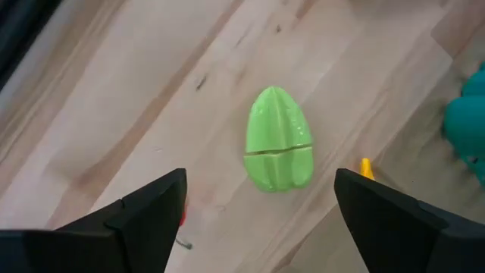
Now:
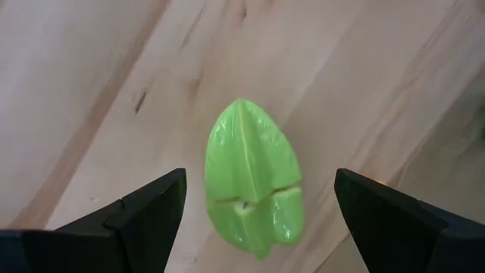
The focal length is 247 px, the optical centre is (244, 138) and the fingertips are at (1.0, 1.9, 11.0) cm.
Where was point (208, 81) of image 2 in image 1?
[250, 73]
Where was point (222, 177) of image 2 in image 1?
[260, 135]
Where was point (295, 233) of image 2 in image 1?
[307, 178]
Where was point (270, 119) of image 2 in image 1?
[292, 100]
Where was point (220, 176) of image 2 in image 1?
[258, 135]
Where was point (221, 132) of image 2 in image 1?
[260, 105]
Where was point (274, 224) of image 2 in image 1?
[293, 170]
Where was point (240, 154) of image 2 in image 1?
[274, 119]
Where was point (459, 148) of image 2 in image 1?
[424, 139]
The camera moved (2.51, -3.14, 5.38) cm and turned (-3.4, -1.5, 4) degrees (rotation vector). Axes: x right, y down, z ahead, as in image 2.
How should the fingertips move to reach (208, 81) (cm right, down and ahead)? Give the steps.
Same point in image 1: (250, 73)
Lens distortion: small
With the camera's turn undone = (250, 73) rotated by (3.4, 1.5, -4) degrees = (251, 57)
Parallax in x = 251 - 208 = 43 px
Pixels from centre = 251 - 244 = 7 px
Depth = (focal length · move right - pixels from centre · move ahead) / parallax = (247 · 2.51 - 7 · 5.38) / 43 = (619.97 - 37.66) / 43 = 582.31 / 43 = 13.5 cm
Right of the camera = (x - centre x) · depth / focal length = (208 - 244) · 13.5 / 247 = -2.0 cm
Down from the camera = (y - centre y) · depth / focal length = (81 - 138) · 13.5 / 247 = -3.1 cm
Offset = (right, down, depth) - fingertips = (-2.0, -3.1, 13.5) - (1.0, 1.9, 11.0) = (-3.0, -5.0, 2.5) cm
Is that point where the fingertips would close? no
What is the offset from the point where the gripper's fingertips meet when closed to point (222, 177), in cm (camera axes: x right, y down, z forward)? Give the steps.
Same point in image 1: (260, 135)
Lens distortion: small
With the camera's turn undone = (260, 135) rotated by (3.4, 1.5, -4) degrees = (266, 119)
Parallax in y = 119 - 177 = -58 px
Pixels from centre = 119 - 138 = -19 px
Depth = (focal length · move down - pixels from centre · move ahead) / parallax = (247 · (-3.14) - (-19) · 5.38) / (-58) = (-775.58 - (-102.22)) / (-58) = -673.36 / (-58) = 11.6 cm
Right of the camera = (x - centre x) · depth / focal length = (222 - 244) · 11.6 / 247 = -1.0 cm
Down from the camera = (y - centre y) · depth / focal length = (177 - 138) · 11.6 / 247 = 1.8 cm
Offset = (right, down, depth) - fingertips = (-1.0, 1.8, 11.6) - (1.0, 1.9, 11.0) = (-2.0, -0.1, 0.6) cm
Is that point where the fingertips would close? maybe
